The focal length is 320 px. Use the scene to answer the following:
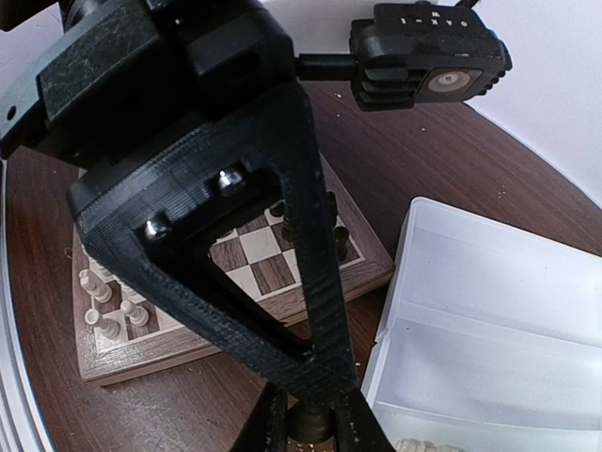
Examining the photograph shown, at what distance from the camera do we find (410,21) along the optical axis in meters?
0.076

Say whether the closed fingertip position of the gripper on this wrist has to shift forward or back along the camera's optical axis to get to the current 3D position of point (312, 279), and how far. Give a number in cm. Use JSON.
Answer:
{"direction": "back", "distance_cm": 1.9}

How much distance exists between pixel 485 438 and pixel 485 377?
5.4cm

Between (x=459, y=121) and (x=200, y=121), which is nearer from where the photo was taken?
(x=200, y=121)

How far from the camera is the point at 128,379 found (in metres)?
0.218

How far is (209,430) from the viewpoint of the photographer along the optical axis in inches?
7.99

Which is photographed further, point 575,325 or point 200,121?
point 575,325

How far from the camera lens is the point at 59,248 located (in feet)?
0.969

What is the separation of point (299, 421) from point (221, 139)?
7.8cm

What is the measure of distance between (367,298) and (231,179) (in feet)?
0.758

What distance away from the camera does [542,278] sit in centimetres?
27.6

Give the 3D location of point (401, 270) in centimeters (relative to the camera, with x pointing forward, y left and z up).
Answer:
(24.3, -7.6, -3.7)

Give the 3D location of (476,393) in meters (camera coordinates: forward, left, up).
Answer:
(0.215, -0.143, -0.142)

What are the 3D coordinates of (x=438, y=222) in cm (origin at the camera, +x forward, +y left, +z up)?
(29.7, -13.2, 0.1)

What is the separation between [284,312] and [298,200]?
0.186m

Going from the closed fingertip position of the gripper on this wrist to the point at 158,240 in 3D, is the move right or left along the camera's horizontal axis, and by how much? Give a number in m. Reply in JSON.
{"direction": "left", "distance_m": 0.036}

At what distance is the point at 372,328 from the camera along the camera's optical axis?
10.14 inches

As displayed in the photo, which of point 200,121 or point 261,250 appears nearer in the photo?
point 200,121

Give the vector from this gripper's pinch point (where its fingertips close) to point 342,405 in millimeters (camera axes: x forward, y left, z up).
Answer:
(-19, -8, 8)

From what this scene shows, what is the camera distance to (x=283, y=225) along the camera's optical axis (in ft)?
0.897

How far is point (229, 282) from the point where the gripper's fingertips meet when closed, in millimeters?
45

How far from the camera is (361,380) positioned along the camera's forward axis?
0.759ft

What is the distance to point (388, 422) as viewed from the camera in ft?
0.674

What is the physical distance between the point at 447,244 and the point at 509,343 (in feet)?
0.387

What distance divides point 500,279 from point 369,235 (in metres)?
0.147

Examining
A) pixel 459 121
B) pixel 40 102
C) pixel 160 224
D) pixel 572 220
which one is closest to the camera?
pixel 40 102

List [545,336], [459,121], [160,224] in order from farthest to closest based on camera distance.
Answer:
[459,121] → [545,336] → [160,224]
